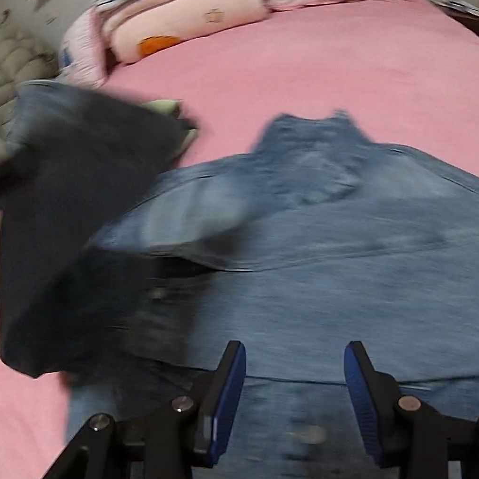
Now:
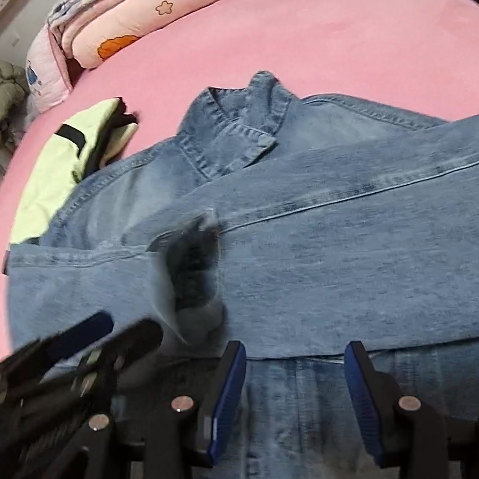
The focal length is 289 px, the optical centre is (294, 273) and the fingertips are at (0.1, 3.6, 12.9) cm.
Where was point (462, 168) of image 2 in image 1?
out of view
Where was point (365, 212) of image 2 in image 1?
[436, 261]
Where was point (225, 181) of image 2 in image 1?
[309, 212]
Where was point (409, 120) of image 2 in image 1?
[470, 183]
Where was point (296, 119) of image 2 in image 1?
[375, 164]
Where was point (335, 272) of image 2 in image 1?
[412, 310]
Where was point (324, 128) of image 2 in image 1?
[400, 178]
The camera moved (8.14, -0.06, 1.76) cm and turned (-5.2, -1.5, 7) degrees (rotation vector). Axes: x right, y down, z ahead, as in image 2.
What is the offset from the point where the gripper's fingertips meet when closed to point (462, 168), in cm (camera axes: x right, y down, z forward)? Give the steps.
Match in image 1: out of view, so can't triangulate
Estimated depth ≈ 21.5 cm
Right of the camera ≈ 15.0 cm
Down from the camera ≈ -9.4 cm
From the fingertips = (right, down, depth) - fingertips = (15.0, -9.4, 21.5) - (0.1, 3.6, 12.9) = (14.9, -13.0, 8.6) cm
Would the fingertips close on that exact spot? no
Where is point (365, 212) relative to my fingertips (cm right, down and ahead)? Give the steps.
Match in image 1: (436, 261)
Lens distortion: too large to triangulate
Estimated depth ≈ 22.9 cm
Right of the camera ≈ 5.9 cm
Down from the camera ≈ -5.0 cm
From the fingertips = (right, down, depth) - fingertips = (5.9, -5.0, 22.9) - (0.1, 3.6, 12.9) = (5.8, -8.6, 10.0) cm
Would the fingertips close on that exact spot? no
